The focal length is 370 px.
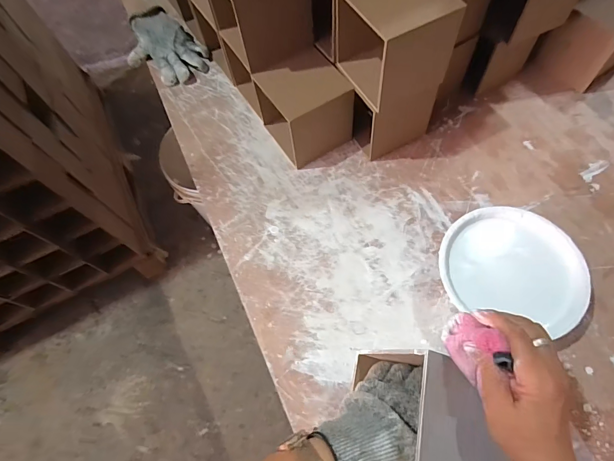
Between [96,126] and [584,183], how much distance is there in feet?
4.540

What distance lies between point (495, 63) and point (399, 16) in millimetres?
266

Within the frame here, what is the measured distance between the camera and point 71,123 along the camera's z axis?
1.087 metres

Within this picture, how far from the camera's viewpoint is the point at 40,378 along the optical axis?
4.024 ft

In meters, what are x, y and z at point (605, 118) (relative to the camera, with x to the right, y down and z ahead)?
(0.506, -0.189, 0.593)

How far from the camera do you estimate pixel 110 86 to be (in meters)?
1.654

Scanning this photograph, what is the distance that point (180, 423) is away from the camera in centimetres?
109.8

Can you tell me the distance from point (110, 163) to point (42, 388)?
2.463ft

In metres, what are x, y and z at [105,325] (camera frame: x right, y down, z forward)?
(-0.656, 0.311, 1.246)

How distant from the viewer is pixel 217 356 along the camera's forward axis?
1360 mm

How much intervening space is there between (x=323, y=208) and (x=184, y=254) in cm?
106.4

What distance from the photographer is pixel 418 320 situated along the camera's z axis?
472mm

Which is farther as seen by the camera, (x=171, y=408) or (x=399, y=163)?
(x=171, y=408)

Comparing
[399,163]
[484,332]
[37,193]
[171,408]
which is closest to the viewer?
[484,332]

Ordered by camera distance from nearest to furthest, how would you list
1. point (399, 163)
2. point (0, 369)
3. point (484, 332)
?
1. point (484, 332)
2. point (399, 163)
3. point (0, 369)

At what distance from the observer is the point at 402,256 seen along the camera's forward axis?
51.3 cm

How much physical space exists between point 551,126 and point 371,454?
0.587 m

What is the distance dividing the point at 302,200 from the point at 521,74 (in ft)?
1.539

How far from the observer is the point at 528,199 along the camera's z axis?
541mm

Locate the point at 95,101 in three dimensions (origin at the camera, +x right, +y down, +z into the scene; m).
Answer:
(-0.789, -0.482, 1.429)

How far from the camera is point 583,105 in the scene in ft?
1.987

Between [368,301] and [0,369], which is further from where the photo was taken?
[0,369]

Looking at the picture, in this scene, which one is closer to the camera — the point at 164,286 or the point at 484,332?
the point at 484,332
